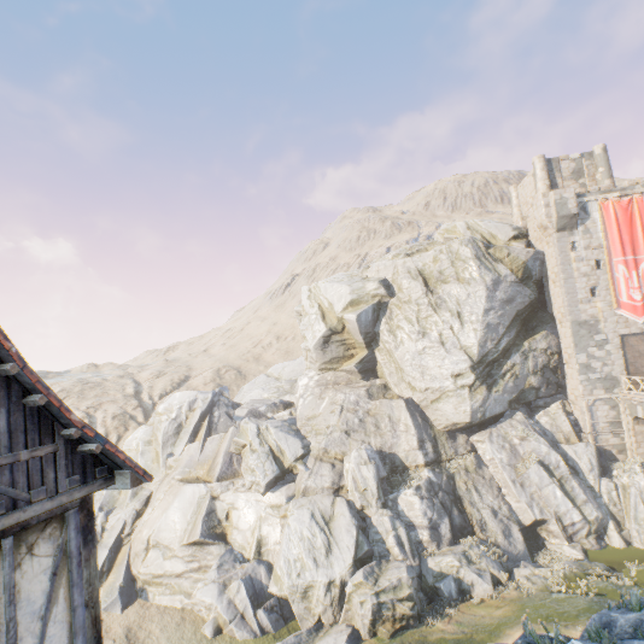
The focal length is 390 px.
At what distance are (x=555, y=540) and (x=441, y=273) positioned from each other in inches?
763

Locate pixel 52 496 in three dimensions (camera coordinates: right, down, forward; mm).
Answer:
(-3036, 1969, 4194)

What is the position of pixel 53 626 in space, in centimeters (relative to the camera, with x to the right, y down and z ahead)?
(-302, 343, 413)

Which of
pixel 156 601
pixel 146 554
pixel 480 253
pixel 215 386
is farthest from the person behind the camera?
pixel 215 386

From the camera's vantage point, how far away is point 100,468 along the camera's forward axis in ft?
15.7

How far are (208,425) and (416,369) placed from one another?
1725cm

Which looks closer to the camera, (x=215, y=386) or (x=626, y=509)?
(x=626, y=509)

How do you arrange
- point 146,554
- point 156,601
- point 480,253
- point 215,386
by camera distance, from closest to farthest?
1. point 156,601
2. point 146,554
3. point 480,253
4. point 215,386

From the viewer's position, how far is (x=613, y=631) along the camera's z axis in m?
5.34

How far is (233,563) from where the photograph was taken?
22.1 meters

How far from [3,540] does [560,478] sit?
28.9 metres

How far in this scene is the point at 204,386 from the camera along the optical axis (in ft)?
156

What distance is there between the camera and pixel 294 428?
29.5 meters

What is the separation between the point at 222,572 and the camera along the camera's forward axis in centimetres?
2160

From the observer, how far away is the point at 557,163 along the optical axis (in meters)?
34.0

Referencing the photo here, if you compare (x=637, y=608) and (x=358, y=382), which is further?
(x=358, y=382)

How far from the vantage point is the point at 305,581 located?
19.8 metres

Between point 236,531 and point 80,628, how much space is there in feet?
71.9

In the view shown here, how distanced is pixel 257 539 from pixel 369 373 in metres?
15.3

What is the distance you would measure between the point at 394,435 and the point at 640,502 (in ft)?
48.9

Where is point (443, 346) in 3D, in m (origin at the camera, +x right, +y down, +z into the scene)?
(8.88, 1.90, 28.60)

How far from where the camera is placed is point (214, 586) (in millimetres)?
20876
